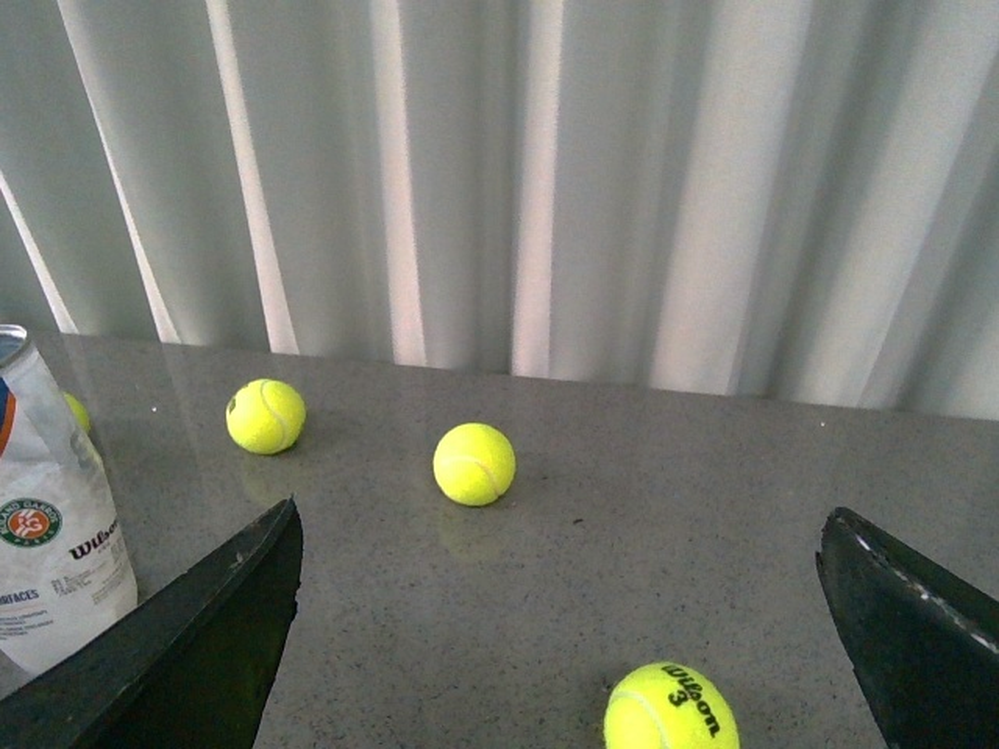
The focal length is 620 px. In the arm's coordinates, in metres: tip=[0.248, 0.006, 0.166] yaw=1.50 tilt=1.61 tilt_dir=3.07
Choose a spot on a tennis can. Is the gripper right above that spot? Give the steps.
Tennis can: at (46, 531)
Spot straight below the gripper: below the image
Error right in the image: about -0.240 m
Error up in the image: about 0.159 m
Image right, in the arm's axes = (cos(yaw), sin(yaw)) = (cos(1.50), sin(1.50)) = (0.071, 0.997)
Image up, in the arm's axes = (-sin(yaw), cos(yaw)) = (-0.997, 0.071)
Move = error right * image right + error up * image up = -0.240 * (0.071, 0.997) + 0.159 * (-0.997, 0.071) = (-0.176, -0.228) m
Goal = tip + move = (0.248, 0.006) + (-0.176, -0.228) = (0.072, -0.222) m
Length of the move = sqrt((-0.176)^2 + (-0.228)^2) = 0.288 m
Lined up (within 0.02 m)? 0.288 >= 0.02, so no
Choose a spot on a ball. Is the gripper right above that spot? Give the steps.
Ball: at (671, 712)
Spot straight below the gripper: below the image
Error right in the image: about 0.069 m
Error up in the image: about 0.109 m
Image right, in the arm's axes = (cos(yaw), sin(yaw)) = (cos(1.50), sin(1.50)) = (0.071, 0.997)
Image up, in the arm's axes = (-sin(yaw), cos(yaw)) = (-0.997, 0.071)
Move = error right * image right + error up * image up = 0.069 * (0.071, 0.997) + 0.109 * (-0.997, 0.071) = (-0.104, 0.077) m
Goal = tip + move = (0.248, 0.006) + (-0.104, 0.077) = (0.144, 0.083) m
Length of the move = sqrt((-0.104)^2 + 0.077^2) = 0.129 m
Lined up (within 0.02 m)? 0.129 >= 0.02, so no
